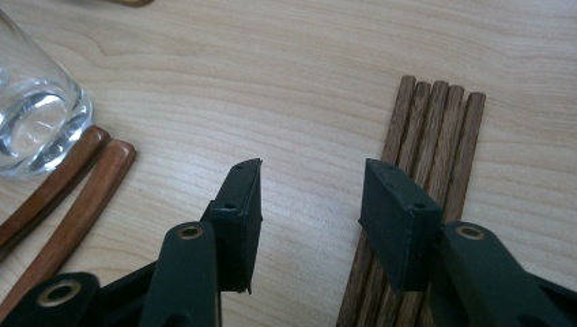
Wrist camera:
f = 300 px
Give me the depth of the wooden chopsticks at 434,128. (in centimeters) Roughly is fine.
13
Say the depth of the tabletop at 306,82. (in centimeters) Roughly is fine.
16
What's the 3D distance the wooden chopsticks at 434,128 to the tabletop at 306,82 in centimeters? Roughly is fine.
7
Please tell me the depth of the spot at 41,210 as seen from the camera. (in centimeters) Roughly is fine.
15
